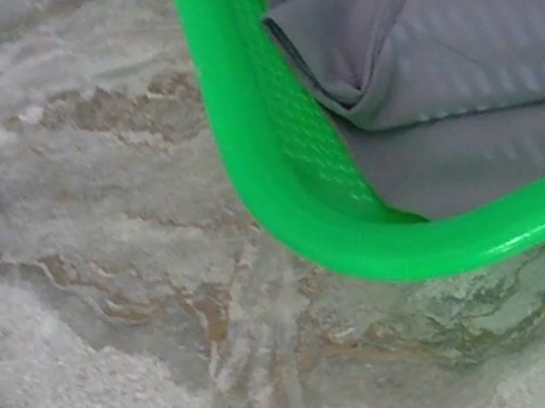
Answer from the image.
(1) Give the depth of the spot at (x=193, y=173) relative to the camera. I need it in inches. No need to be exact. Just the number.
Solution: 13
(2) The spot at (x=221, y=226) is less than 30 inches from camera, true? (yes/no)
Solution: yes
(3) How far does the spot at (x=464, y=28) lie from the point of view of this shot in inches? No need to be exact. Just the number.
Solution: 10
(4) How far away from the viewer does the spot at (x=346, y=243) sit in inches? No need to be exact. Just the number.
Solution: 7
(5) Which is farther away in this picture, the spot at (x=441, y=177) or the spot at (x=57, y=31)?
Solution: spot at (x=57, y=31)
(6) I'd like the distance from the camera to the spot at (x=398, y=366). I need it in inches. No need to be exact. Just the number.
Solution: 10
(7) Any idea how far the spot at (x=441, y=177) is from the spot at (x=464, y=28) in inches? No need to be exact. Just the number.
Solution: 2
